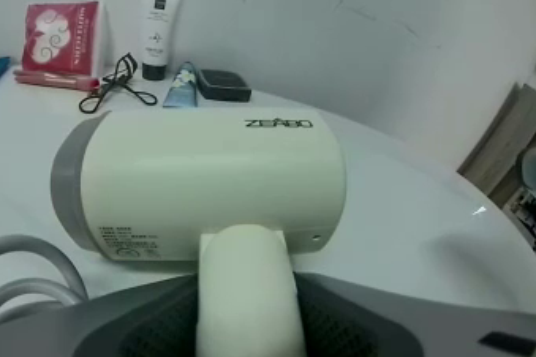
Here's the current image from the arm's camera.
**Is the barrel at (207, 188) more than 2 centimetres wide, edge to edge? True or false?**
True

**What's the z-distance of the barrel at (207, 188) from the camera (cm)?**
9.1 centimetres

